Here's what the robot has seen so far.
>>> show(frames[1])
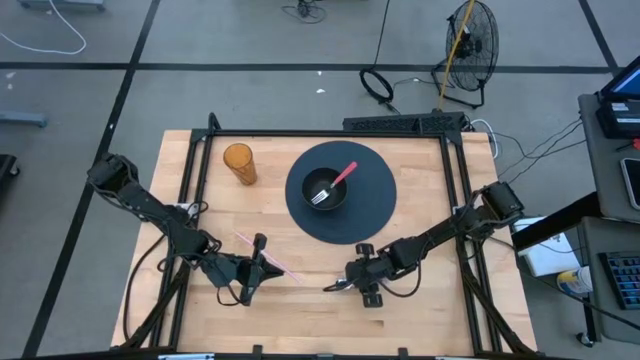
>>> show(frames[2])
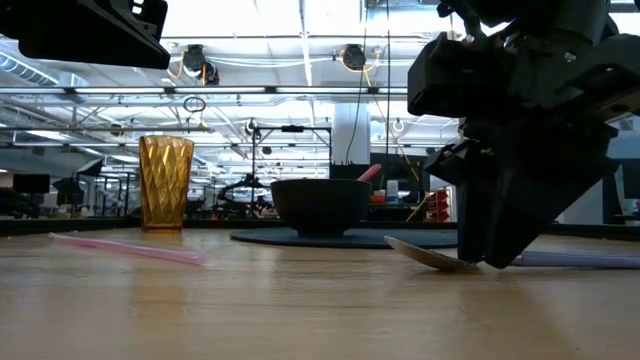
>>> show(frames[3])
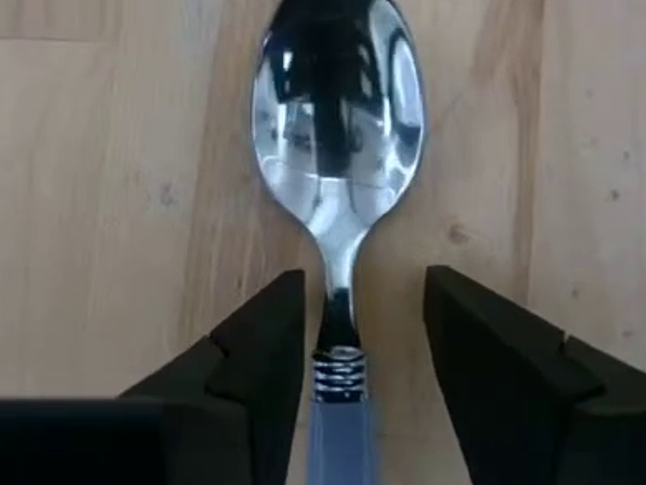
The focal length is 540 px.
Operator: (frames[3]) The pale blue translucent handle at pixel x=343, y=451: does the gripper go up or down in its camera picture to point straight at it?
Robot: down
